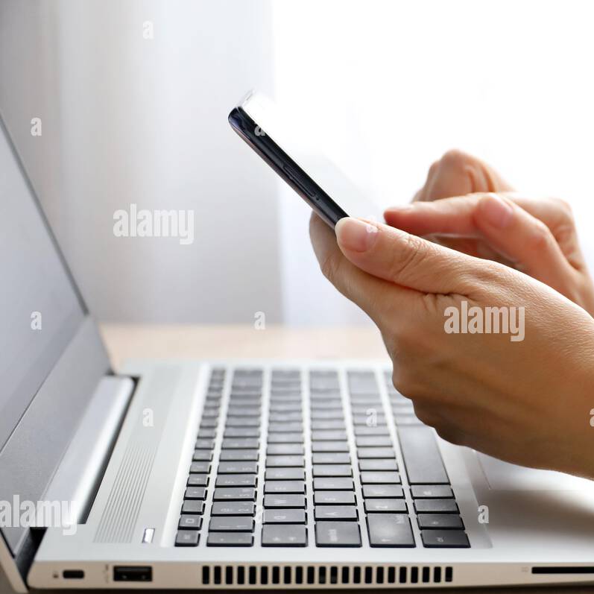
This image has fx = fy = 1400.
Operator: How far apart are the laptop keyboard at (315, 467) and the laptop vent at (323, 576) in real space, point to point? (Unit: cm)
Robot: Around 8.6 centimeters.
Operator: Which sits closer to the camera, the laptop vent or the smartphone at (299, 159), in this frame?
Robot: The laptop vent.
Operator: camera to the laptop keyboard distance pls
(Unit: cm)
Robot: Around 57.1 centimeters.
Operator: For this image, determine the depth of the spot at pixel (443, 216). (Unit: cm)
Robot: Around 66.6 centimeters.
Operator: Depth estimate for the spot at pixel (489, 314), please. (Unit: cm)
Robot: Around 53.9 centimeters.
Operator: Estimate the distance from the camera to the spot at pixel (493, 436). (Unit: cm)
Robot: Around 55.4 centimeters.
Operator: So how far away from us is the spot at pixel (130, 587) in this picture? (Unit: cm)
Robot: Around 48.9 centimeters.
